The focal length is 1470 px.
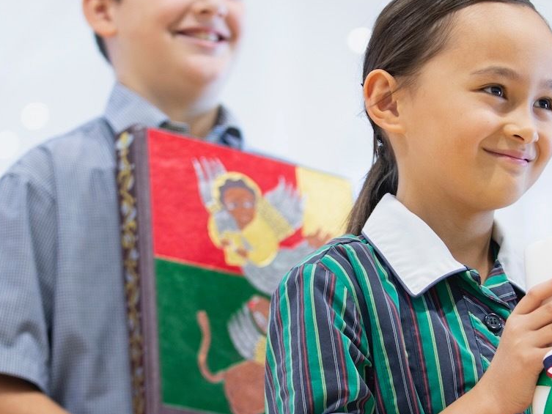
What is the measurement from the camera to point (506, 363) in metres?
1.18

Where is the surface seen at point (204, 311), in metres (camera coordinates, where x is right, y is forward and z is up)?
(-0.09, 1.86, -0.13)

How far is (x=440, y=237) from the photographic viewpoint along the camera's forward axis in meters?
1.41

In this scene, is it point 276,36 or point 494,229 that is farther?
point 276,36

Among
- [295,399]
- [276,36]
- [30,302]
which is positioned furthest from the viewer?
[276,36]

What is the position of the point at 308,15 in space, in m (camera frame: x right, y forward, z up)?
(0.11, 4.88, 0.63)

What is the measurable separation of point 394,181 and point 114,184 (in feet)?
1.90

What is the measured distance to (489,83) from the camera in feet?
4.48

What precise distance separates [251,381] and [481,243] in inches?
20.5

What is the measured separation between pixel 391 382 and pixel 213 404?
0.55 metres

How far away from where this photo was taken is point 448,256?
4.47 ft

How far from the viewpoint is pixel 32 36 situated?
449cm

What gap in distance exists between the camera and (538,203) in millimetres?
5074

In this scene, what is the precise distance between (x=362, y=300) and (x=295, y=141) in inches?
137

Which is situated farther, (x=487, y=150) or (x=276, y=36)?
(x=276, y=36)

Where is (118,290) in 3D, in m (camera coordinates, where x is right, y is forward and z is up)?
(-0.20, 1.91, -0.11)

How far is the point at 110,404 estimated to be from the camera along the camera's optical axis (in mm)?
1850

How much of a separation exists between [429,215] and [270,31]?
347 centimetres

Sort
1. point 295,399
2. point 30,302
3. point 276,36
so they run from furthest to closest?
1. point 276,36
2. point 30,302
3. point 295,399

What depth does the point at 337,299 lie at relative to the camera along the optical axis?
1.31m

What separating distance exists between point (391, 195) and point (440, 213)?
7 cm

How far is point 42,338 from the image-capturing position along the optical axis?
6.10 ft

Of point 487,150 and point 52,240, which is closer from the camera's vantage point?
point 487,150
